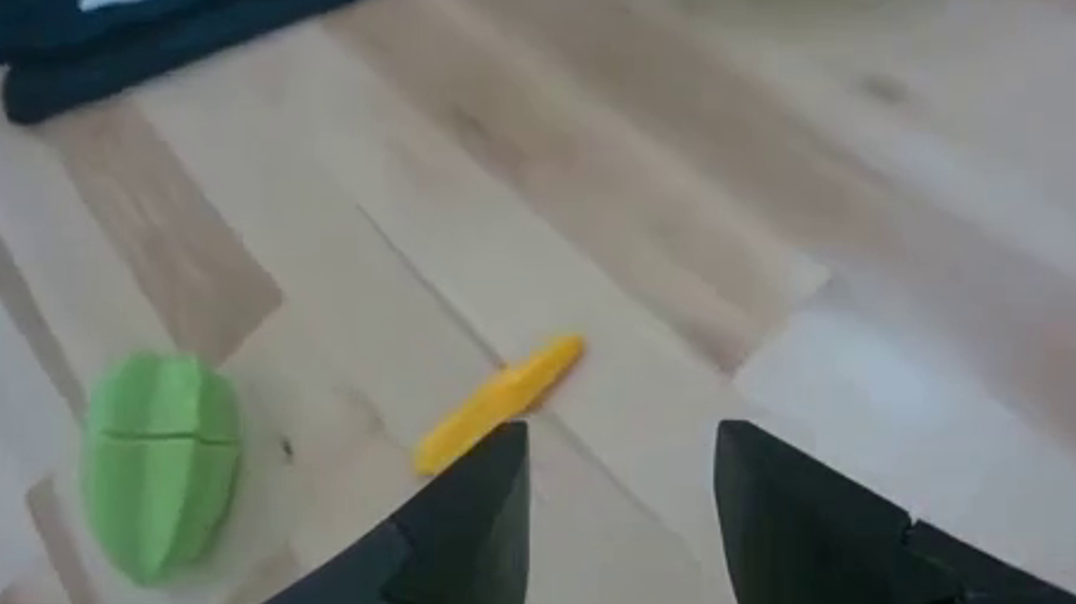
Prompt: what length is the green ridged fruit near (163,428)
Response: about 75 millimeters

